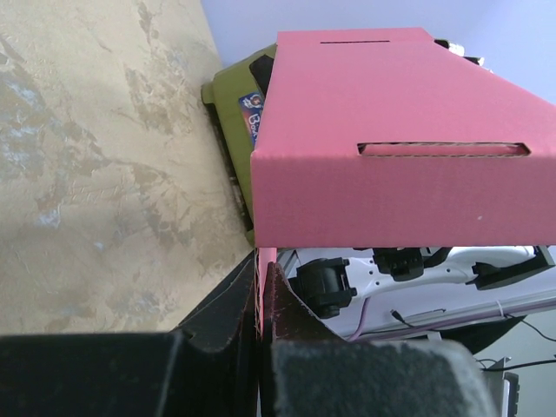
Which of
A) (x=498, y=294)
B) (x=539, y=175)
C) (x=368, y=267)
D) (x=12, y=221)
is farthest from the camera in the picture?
(x=498, y=294)

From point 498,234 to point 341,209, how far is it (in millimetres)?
44

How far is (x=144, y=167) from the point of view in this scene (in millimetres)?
382

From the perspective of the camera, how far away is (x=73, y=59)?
323 millimetres

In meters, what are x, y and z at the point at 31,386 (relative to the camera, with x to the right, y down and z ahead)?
(-0.023, 0.016, 0.030)

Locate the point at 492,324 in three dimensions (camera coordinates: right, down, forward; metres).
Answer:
(0.476, 0.258, 0.764)

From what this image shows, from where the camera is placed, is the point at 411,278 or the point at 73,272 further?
the point at 411,278

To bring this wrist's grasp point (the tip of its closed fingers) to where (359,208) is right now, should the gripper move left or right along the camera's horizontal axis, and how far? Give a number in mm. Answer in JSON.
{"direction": "right", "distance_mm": 28}

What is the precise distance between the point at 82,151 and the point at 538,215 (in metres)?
0.331

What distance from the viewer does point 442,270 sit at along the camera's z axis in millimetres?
504

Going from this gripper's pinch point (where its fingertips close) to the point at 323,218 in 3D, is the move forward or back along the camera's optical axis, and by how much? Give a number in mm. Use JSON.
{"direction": "back", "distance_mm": 60}

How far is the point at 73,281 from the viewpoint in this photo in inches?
10.11

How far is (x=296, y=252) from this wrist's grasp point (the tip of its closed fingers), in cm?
71.8

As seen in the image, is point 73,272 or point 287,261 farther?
point 287,261

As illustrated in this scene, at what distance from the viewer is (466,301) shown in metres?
0.776

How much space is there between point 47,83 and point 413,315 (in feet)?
2.672

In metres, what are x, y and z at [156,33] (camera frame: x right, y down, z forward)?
(-0.189, -0.265, 0.499)

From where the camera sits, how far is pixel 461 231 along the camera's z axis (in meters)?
0.090

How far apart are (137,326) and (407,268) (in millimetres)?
267

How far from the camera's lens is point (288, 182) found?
0.083m

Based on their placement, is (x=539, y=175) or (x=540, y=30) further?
(x=540, y=30)

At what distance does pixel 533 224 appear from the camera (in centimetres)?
8.9

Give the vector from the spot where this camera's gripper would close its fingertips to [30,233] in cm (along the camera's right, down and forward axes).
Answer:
(-17.0, -0.9, 8.8)

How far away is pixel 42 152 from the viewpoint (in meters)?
0.262

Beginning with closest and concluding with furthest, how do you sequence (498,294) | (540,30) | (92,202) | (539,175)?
1. (539,175)
2. (92,202)
3. (540,30)
4. (498,294)

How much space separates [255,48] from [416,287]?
0.678 metres

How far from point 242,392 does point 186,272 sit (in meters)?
0.354
